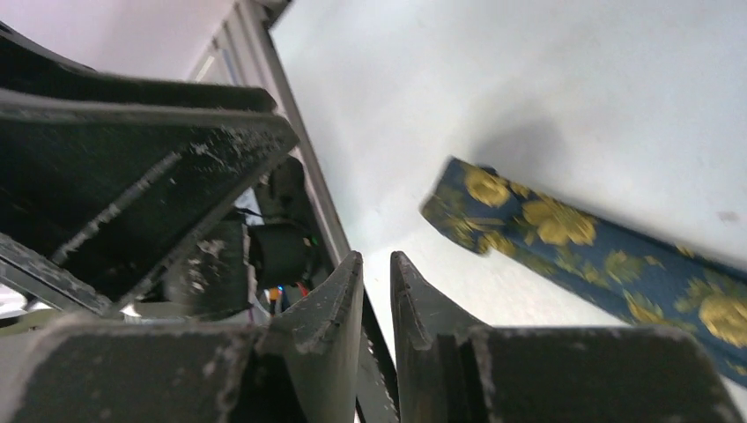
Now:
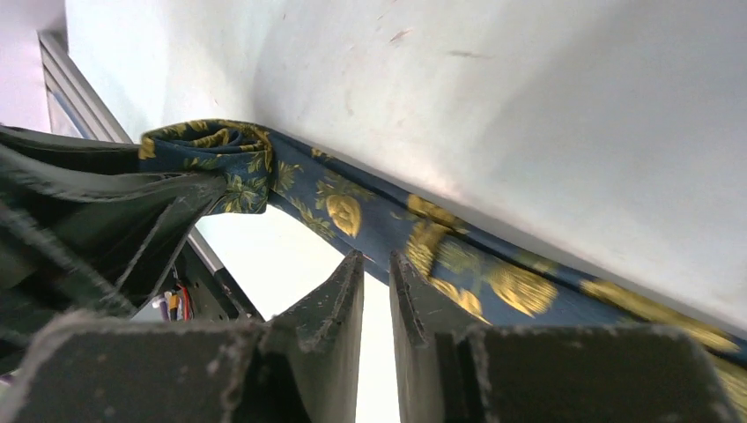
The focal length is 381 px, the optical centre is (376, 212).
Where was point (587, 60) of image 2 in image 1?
out of view
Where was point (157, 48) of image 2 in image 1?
[405, 84]
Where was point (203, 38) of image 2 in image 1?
[476, 105]
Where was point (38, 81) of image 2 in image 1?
[210, 33]
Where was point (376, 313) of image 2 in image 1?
hidden
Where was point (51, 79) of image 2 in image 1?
[226, 36]
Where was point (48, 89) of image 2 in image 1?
[215, 43]
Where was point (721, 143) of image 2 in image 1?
out of view
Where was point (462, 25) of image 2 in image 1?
out of view
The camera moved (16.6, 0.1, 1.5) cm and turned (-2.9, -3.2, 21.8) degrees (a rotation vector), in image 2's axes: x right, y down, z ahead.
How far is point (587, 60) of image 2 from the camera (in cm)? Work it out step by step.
Match in image 1: out of view, so can't triangulate
Estimated depth ≈ 12.5 cm
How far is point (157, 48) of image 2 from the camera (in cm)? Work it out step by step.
Match in image 1: (405, 84)
Lens distortion: small
With the camera's turn undone = (405, 84) rotated by (2.9, 3.2, -21.8) degrees = (372, 57)
Parallax in x = 372 − 157 = 215 px
Pixels from centre = 372 − 376 = -4 px
Depth = (focal length × move right − pixels from centre × move ahead) / parallax = (381 × 16.6 − (-4) × 1.5) / 215 = (6324.6 − (-6)) / 215 = 6330.6 / 215 = 29.4 cm
